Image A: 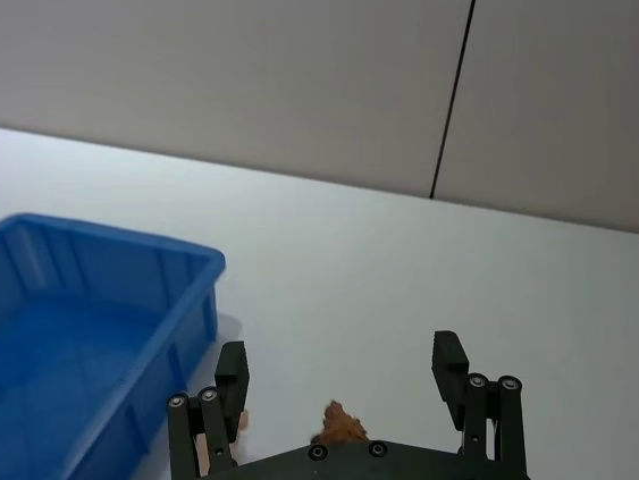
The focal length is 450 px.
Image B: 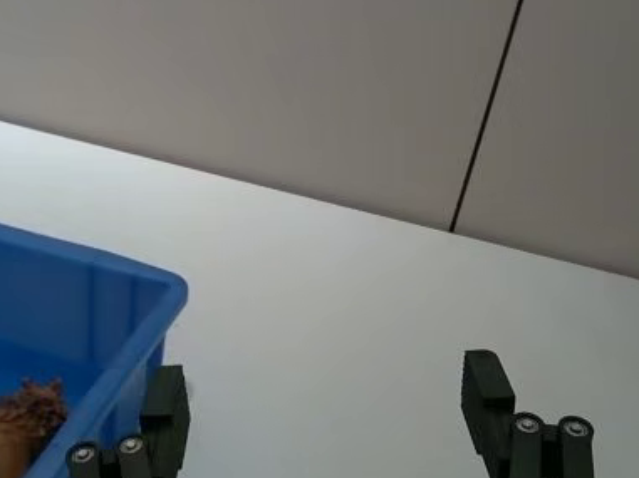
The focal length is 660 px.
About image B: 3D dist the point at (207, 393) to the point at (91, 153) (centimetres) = 31.2
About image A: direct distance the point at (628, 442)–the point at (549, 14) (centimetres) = 36.9
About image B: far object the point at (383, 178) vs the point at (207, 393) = point at (383, 178)
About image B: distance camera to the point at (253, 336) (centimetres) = 41.4
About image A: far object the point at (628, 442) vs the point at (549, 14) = point at (549, 14)
